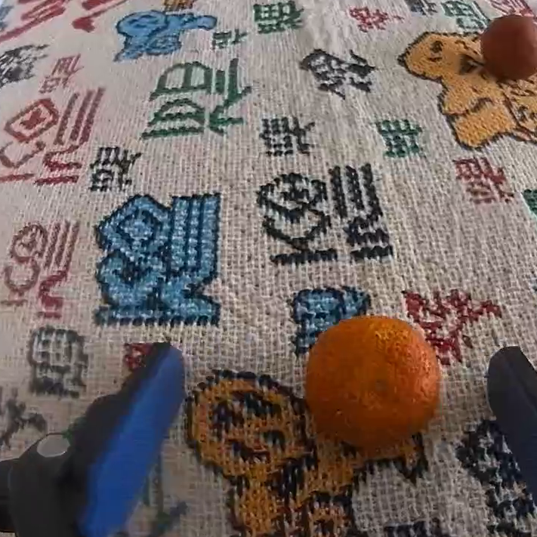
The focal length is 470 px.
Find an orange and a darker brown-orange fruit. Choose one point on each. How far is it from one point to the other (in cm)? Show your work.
Orange: pixel (370, 368), depth ≈ 9.9 cm
Darker brown-orange fruit: pixel (513, 45), depth ≈ 19.2 cm
Difference in the image plane ≈ 13.6 cm
Depth difference = 19.2 − 9.9 = 9.3 cm
Straight-line distance = √(difference in the image plane² + depth difference²) = √(13.6² + 9.3²) = 16.5 cm
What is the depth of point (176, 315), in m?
0.130
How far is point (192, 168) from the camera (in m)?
0.166
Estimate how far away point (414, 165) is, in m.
0.170
